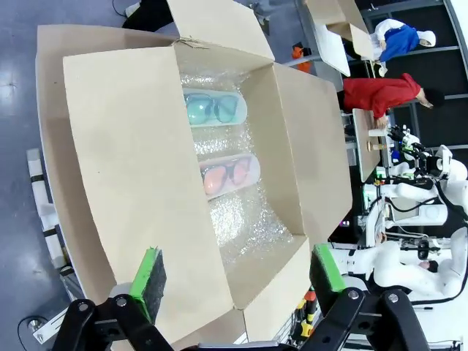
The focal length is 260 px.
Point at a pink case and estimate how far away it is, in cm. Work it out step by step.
Pixel: (229, 173)
Edges: (227, 156), (235, 190)
Span in pixels = √((235 - 227)² + (190 - 156)²) = 35 px
Actual span ≈ 6.5 cm
Depth = focal length · actual span / span in pixels = 260 · 6.5 / 35 = 48.3 cm
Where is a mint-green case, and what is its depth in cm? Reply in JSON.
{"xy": [213, 107], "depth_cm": 45.5}
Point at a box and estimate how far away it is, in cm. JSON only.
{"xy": [124, 169], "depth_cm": 24.8}
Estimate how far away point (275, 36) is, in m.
2.424
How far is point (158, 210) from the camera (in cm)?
26.9
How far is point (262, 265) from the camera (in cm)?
44.0
